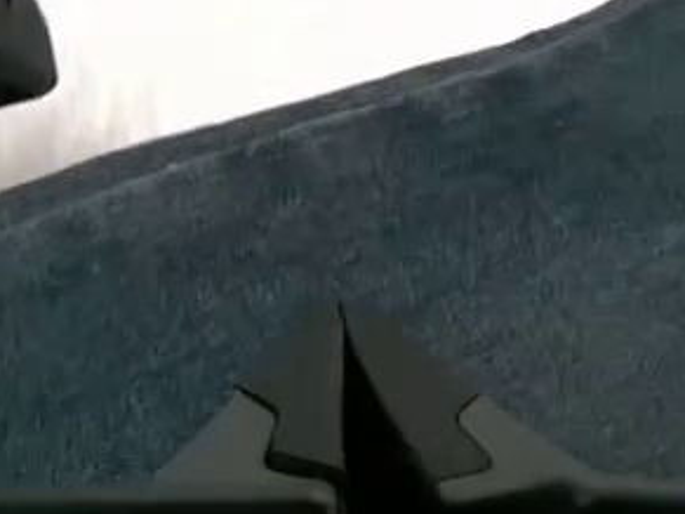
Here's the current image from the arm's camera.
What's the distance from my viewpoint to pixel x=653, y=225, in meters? approx. 0.152 meters
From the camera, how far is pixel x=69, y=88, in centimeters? approx. 24.9 centimeters
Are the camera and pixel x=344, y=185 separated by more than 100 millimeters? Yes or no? yes
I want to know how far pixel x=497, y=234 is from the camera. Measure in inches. approx. 5.9 inches
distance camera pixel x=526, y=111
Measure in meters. approx. 0.157 meters
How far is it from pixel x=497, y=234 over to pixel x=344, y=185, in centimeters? approx. 3.0 centimeters
